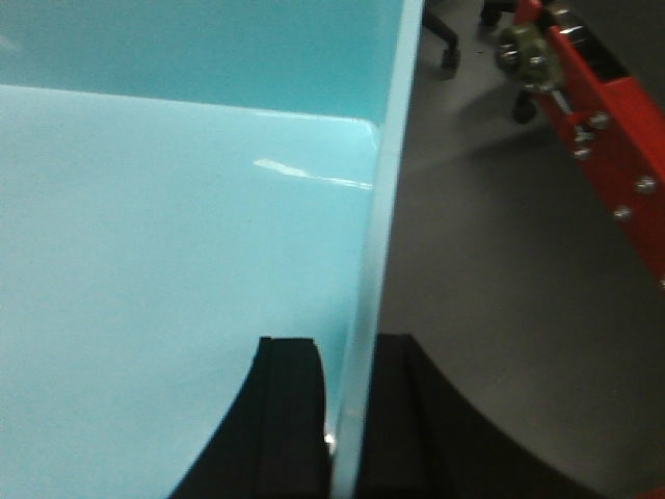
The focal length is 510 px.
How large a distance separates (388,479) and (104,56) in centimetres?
22.3

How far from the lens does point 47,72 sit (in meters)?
0.233

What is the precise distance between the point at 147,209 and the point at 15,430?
0.099 meters

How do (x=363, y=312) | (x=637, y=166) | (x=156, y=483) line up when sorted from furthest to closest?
(x=637, y=166) > (x=156, y=483) > (x=363, y=312)

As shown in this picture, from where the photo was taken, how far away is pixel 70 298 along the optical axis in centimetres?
20.3

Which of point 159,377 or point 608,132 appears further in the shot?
point 608,132

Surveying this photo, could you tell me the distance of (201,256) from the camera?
207 millimetres

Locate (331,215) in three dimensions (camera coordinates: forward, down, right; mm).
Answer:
(221, -7, 0)

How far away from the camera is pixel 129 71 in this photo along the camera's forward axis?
0.764 feet

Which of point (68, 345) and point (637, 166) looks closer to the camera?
point (68, 345)

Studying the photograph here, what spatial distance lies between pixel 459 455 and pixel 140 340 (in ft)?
0.537

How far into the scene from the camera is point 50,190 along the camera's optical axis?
0.211 m

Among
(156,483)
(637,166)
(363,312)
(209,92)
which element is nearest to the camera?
(363,312)

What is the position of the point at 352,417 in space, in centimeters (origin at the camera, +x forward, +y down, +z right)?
(8.8, 3.2, 0.4)

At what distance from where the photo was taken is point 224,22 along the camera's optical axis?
0.750 ft

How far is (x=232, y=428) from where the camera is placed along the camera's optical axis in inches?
3.19

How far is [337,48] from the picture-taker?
9.01 inches

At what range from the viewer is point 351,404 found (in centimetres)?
9.1

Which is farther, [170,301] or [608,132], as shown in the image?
[608,132]

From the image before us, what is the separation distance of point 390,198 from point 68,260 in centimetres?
14.3

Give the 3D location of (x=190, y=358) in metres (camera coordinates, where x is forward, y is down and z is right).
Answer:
(0.207, 0.051, -0.056)

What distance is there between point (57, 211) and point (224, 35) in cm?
10.4

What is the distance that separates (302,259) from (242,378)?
5.4 cm
